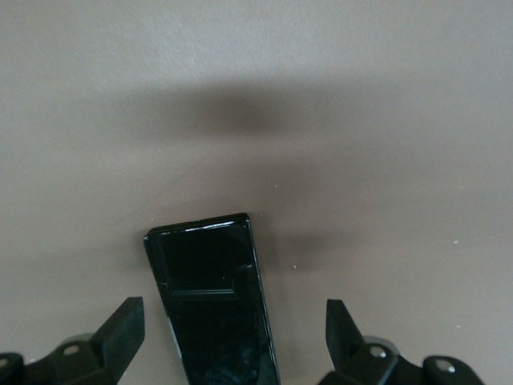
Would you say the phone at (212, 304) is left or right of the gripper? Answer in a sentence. Measured against the claw, the phone at (212, 304) lies left.
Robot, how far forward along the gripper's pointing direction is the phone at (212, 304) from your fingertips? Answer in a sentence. Along the tool axis, the phone at (212, 304) sits beyond the tool tip by 52 millimeters.
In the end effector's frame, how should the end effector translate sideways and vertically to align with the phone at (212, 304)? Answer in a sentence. The in-plane displacement from the gripper axis to the phone at (212, 304) amounts to 21 millimeters left and 24 millimeters down.
